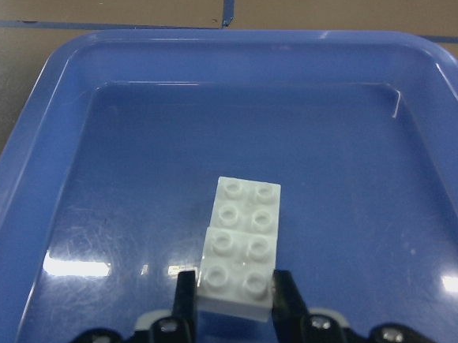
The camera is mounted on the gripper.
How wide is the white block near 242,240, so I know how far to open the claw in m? 0.032
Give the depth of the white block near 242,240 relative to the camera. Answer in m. 0.165
